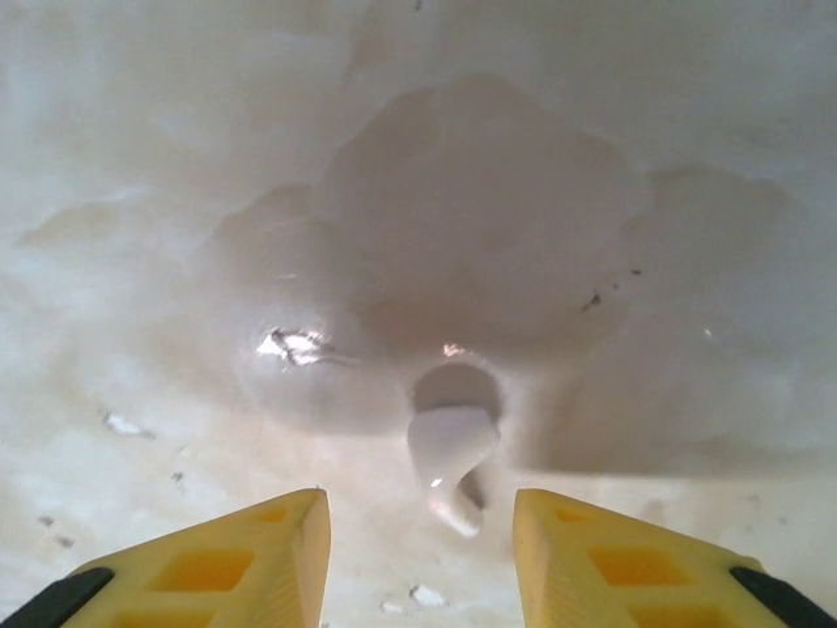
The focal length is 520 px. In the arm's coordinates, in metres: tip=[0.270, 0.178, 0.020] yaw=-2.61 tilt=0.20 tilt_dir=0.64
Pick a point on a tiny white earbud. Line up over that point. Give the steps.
Tiny white earbud: at (447, 458)
Going straight down, the gripper lands at: (430, 479)
Error right in the picture ≈ 0.003 m
Error up in the picture ≈ 0.007 m
Picture right, in the arm's axes = (cos(yaw), sin(yaw)) = (cos(-2.61), sin(-2.61)) = (-0.862, -0.507)
Picture up, in the arm's axes = (-sin(yaw), cos(yaw)) = (0.507, -0.862)
Move = error right * picture right + error up * picture up = 0.003 * (-0.862, -0.507) + 0.007 * (0.507, -0.862) = (0.001, -0.008) m
Goal = tip + move = (0.270, 0.178) + (0.001, -0.008) = (0.271, 0.170) m
Distance to move = sqrt(0.001^2 + (-0.008)^2) = 0.008 m
Already lined up (within 0.02 m)? 0.008 < 0.02, so yes
